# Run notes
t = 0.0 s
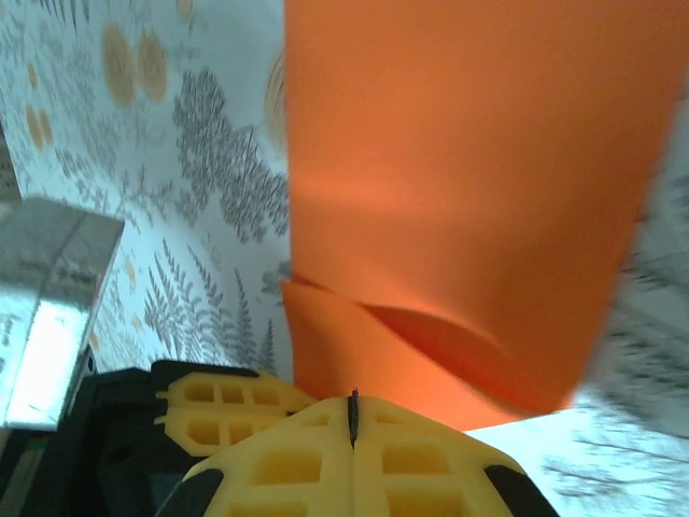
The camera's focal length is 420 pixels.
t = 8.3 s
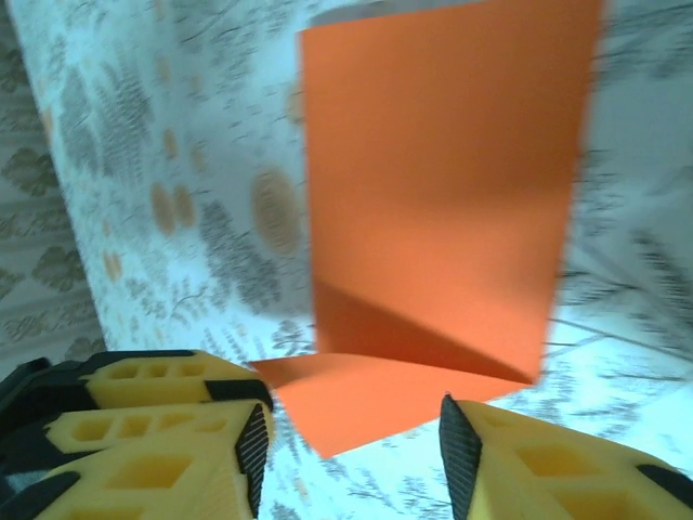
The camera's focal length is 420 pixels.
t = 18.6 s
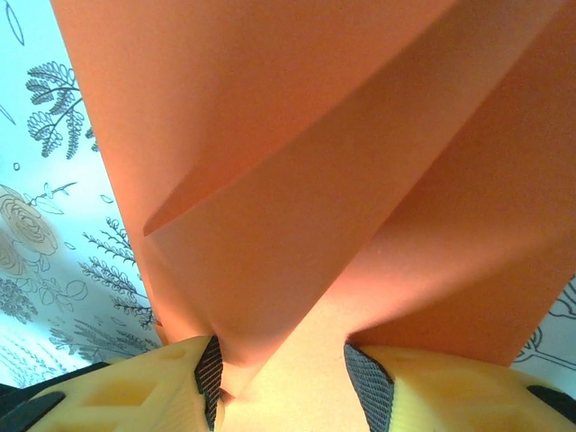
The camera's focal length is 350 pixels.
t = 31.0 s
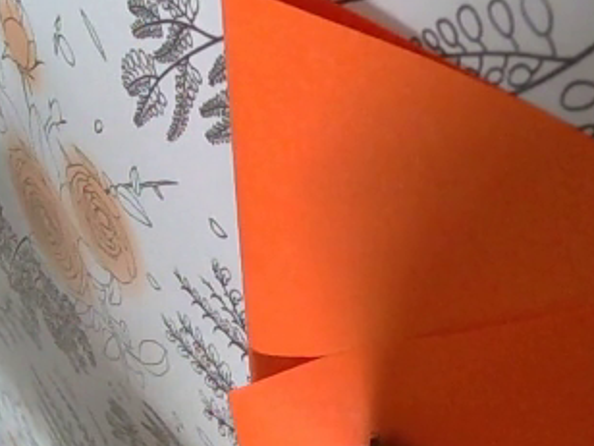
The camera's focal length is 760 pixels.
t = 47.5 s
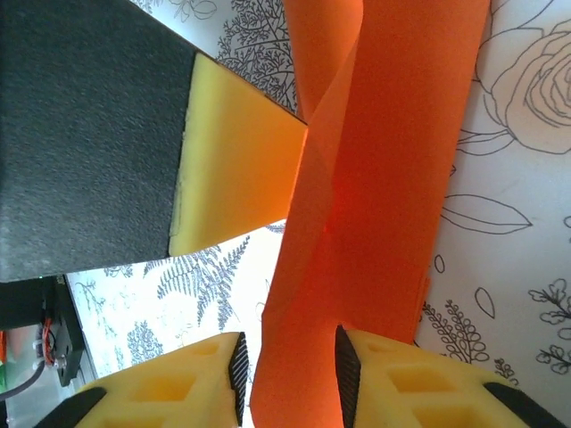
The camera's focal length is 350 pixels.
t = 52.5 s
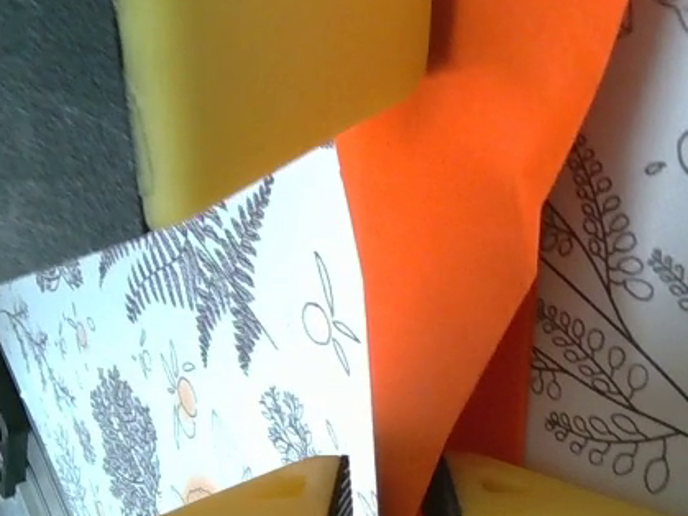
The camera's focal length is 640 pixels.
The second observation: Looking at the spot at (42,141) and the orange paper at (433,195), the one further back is the spot at (42,141).
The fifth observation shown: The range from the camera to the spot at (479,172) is 81mm.
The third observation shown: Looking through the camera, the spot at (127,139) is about 79mm away.
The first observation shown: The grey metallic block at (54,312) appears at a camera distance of 87mm.
